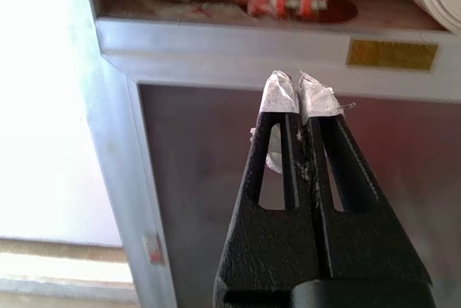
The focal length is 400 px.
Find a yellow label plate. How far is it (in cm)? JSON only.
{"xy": [380, 54], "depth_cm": 43.0}
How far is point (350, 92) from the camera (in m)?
0.457
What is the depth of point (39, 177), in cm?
91.2
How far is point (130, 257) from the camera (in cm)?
68.3
